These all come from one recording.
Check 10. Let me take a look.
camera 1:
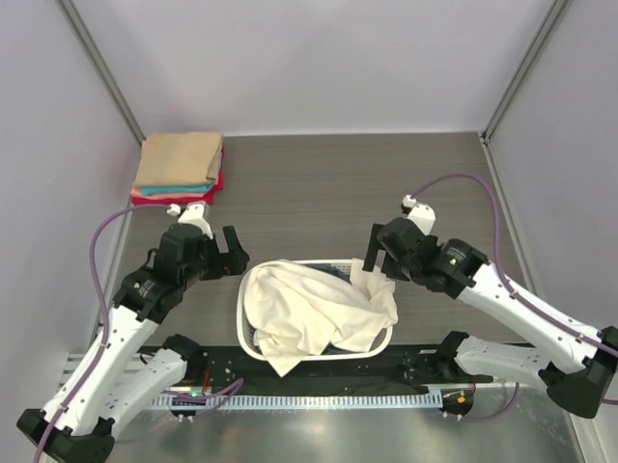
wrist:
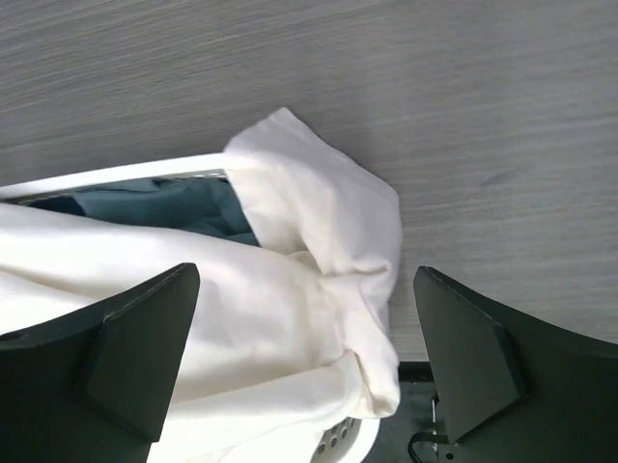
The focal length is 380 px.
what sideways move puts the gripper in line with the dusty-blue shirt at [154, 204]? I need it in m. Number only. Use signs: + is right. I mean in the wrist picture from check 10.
-0.105

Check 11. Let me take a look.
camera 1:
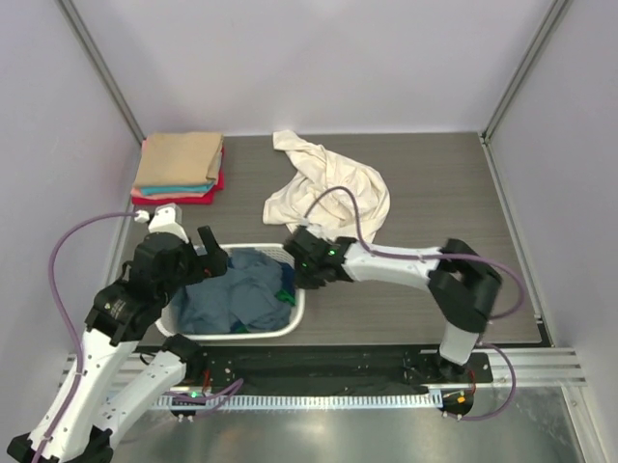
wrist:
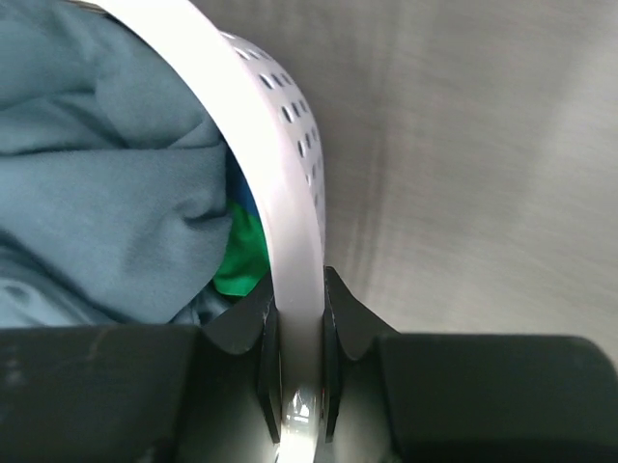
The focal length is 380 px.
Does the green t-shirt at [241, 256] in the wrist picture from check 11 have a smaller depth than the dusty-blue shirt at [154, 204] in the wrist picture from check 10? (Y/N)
Y.

